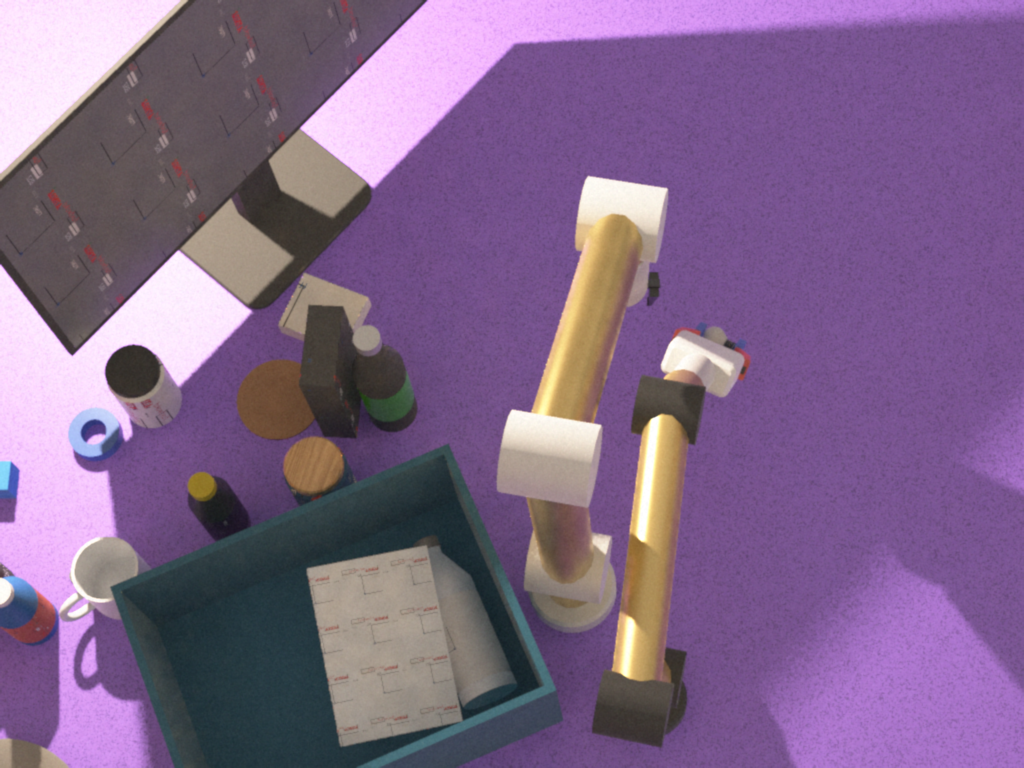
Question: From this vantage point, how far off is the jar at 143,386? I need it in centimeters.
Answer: 228

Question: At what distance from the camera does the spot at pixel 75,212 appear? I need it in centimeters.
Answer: 209

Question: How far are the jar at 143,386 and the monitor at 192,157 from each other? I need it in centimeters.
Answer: 27

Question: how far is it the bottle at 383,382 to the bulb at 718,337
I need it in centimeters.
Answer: 39

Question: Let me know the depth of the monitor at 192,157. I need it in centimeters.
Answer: 221

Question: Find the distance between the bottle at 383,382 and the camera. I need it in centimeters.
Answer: 222

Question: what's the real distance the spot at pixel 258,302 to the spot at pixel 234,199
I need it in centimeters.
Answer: 13

